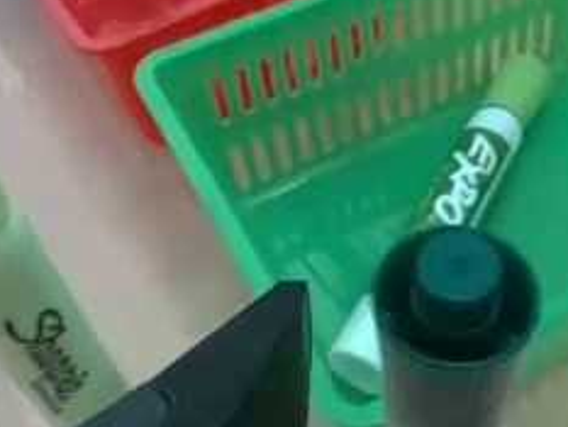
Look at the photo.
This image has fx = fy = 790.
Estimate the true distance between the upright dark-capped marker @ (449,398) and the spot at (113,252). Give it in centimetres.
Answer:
16.7 cm
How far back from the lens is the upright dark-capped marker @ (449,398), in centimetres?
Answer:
8.8 cm
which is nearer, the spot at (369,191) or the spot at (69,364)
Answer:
the spot at (69,364)
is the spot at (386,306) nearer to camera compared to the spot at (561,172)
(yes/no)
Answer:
yes
